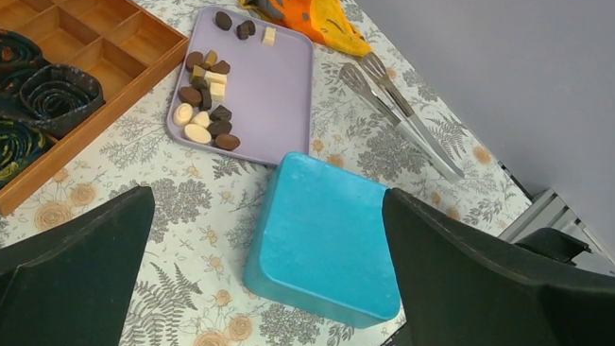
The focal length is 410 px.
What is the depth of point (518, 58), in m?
0.762
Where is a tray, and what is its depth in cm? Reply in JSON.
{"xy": [95, 32], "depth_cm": 57.7}
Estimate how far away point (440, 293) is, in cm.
9.8
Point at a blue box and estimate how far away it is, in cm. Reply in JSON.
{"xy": [317, 267], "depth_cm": 47.8}
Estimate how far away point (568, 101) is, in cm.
72.2
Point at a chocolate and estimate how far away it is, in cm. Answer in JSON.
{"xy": [223, 19], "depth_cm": 72.3}
